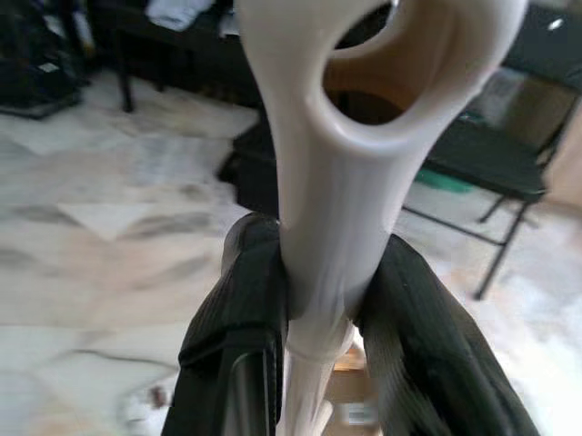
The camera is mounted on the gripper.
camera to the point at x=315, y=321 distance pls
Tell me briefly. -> The point at x=315, y=321 is at a depth of 8.9 cm.
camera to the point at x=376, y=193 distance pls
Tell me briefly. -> The point at x=376, y=193 is at a depth of 5.8 cm.
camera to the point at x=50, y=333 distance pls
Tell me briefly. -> The point at x=50, y=333 is at a depth of 85.7 cm.
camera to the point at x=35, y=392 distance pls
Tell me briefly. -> The point at x=35, y=392 is at a depth of 79.6 cm.
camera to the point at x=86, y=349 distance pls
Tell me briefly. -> The point at x=86, y=349 is at a depth of 84.8 cm.
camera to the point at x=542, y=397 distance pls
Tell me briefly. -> The point at x=542, y=397 is at a depth of 93.1 cm.
